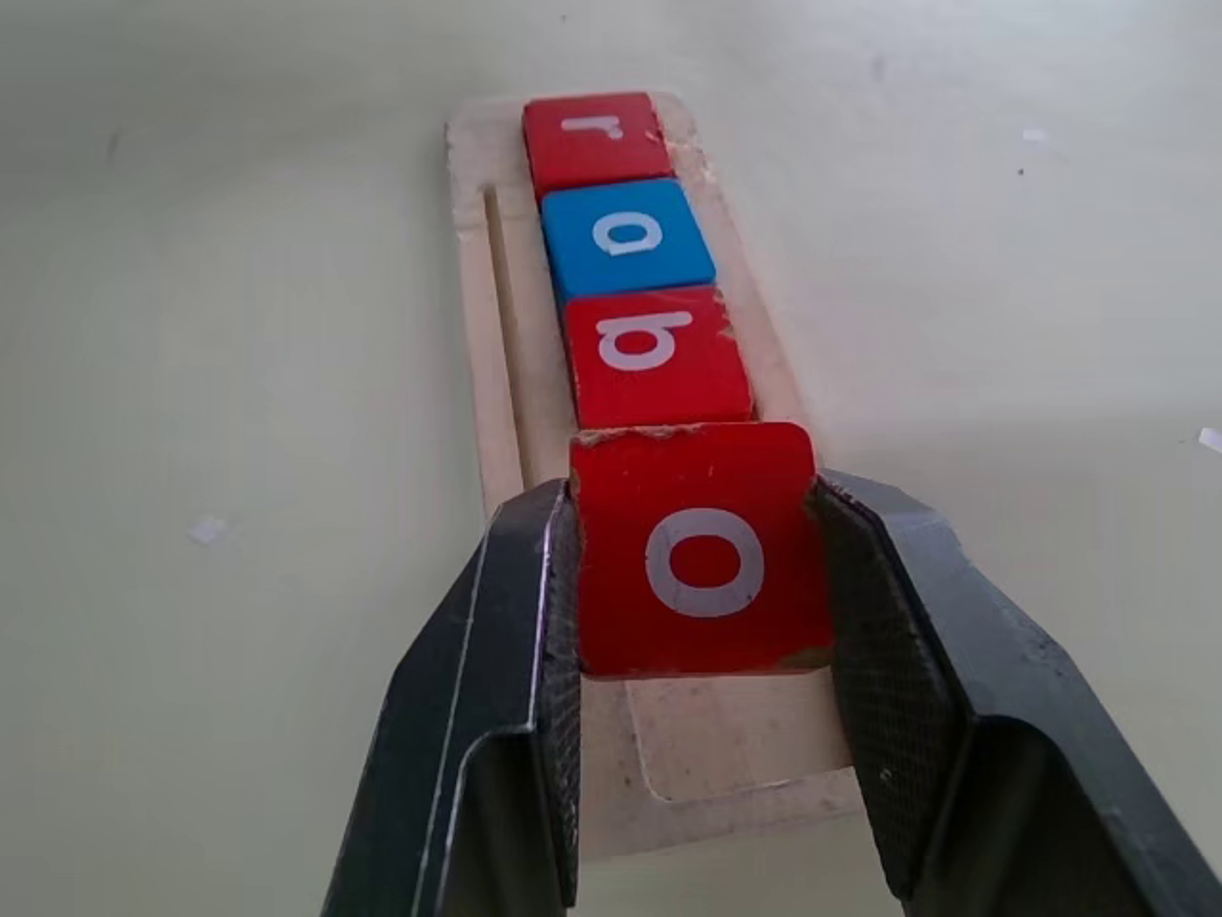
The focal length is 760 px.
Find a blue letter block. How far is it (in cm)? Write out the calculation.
Location: (625, 237)
Edges: (548, 248), (697, 229)
Span in the image = sqrt((697 - 548)**2 + (248 - 229)**2) = 150 px
True span ~ 3.2 cm
Distance from the camera = focal length * true span / span in the image = 760 * 3.2 / 150 = 16.2 cm
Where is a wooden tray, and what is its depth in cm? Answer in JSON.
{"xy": [690, 759], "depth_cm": 11.2}
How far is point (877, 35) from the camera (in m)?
0.219
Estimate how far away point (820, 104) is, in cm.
20.1
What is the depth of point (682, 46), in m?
0.213
